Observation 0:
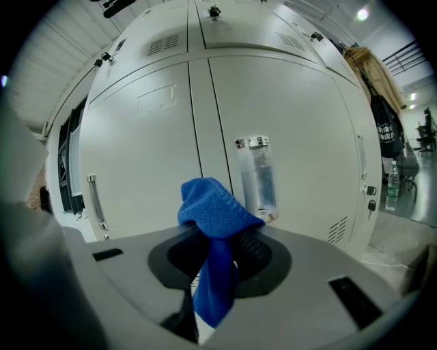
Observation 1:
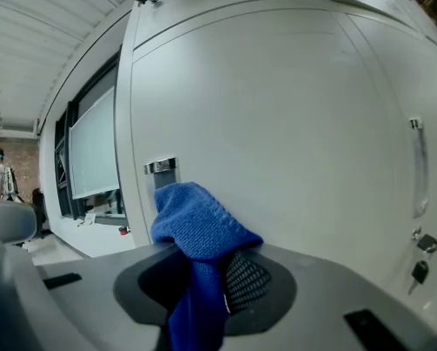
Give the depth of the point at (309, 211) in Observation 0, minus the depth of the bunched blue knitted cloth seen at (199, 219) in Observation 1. 4.2 centimetres
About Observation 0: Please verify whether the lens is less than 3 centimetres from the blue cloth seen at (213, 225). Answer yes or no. no
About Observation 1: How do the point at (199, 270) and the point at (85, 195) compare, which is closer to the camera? the point at (199, 270)
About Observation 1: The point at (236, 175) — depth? 10.7 centimetres
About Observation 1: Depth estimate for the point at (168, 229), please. 8.6 centimetres
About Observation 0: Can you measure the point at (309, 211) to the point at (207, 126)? 19.1 centimetres
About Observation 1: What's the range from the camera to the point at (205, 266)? 7.8 centimetres
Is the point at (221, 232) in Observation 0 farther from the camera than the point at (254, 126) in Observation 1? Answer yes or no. no
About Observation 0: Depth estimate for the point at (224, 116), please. 11.7 centimetres
